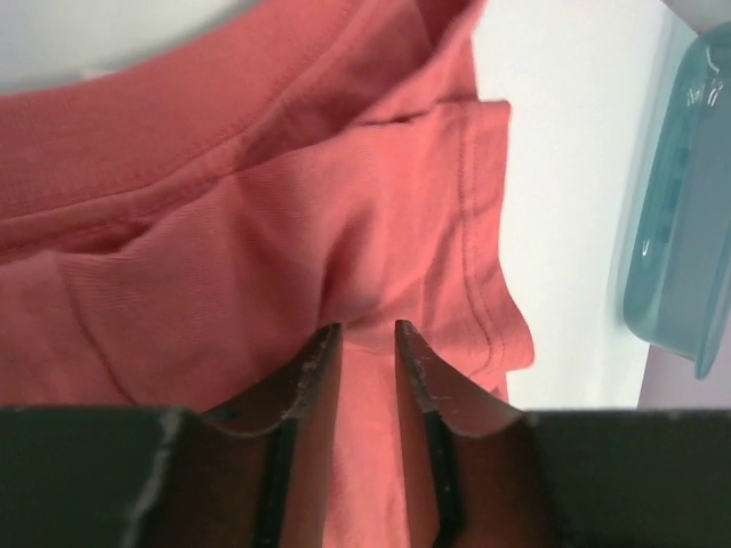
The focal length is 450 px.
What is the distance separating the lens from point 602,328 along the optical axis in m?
0.431

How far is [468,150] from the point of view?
0.603ft

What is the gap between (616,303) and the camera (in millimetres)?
450

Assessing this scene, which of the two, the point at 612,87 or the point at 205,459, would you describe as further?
the point at 612,87

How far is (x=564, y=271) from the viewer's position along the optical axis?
320mm

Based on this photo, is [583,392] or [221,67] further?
[583,392]

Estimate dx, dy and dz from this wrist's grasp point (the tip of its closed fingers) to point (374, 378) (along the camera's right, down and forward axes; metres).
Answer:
(0.004, 0.021, 0.016)

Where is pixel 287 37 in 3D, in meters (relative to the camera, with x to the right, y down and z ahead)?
(-0.023, -0.068, 0.126)

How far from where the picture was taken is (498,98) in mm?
206

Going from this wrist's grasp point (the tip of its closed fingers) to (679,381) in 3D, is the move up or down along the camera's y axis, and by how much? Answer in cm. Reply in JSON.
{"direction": "down", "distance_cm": 14.4}

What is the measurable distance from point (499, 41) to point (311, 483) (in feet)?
0.644

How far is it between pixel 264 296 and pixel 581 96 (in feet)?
0.824

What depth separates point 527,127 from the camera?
0.758 feet

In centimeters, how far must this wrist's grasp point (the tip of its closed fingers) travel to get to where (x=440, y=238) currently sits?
5.9

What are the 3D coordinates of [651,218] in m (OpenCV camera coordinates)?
(0.290, -0.059, 0.446)

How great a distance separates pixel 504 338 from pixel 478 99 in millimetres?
108

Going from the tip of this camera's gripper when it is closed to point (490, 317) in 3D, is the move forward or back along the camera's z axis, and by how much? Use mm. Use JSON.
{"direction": "forward", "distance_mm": 55}

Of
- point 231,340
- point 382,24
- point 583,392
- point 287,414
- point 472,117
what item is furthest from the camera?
point 583,392

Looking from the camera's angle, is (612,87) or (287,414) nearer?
(287,414)

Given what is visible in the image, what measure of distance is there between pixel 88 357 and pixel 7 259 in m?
0.027

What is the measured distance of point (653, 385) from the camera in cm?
68.7

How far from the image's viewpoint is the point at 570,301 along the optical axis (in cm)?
34.3

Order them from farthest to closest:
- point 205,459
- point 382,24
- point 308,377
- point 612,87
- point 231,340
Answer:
point 612,87 > point 382,24 > point 231,340 > point 308,377 > point 205,459

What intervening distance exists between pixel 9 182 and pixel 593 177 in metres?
0.338

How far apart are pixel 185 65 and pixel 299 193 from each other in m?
0.043

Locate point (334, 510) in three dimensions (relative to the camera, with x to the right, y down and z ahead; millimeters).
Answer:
(-12, 84, 155)

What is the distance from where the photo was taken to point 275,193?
0.410 feet
